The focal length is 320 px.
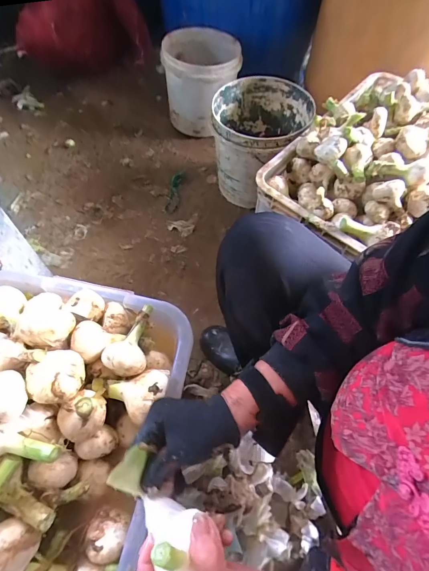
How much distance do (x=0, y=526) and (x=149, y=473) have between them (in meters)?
0.184

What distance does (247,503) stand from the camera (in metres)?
0.580

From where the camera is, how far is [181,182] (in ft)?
3.406

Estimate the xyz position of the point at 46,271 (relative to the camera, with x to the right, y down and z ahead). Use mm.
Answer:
(-369, -30, 701)

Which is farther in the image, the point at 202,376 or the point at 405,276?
the point at 202,376

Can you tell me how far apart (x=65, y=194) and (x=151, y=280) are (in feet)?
1.487

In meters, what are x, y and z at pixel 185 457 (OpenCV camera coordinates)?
(-0.026, 0.154, 0.285)

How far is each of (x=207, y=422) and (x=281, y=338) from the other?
11.4cm

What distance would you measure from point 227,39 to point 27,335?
1.068 metres

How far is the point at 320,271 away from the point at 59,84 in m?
1.410

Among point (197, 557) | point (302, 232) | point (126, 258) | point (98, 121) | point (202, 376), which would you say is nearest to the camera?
point (197, 557)

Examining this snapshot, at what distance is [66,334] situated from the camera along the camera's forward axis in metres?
0.413

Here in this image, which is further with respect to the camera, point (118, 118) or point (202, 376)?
point (118, 118)

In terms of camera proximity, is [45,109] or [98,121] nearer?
[98,121]

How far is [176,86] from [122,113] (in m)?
0.364

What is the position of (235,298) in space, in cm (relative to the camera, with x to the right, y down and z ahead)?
(2.6, 1.6, 39.6)

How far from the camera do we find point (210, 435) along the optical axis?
295 mm

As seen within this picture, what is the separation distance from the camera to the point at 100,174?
3.455ft

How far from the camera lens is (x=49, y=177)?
106.6 centimetres

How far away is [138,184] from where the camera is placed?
1.023 m

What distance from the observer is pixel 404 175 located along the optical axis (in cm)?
55.4

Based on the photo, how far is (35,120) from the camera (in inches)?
47.41

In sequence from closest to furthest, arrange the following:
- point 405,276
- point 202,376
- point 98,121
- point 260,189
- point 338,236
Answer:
point 405,276, point 338,236, point 260,189, point 202,376, point 98,121
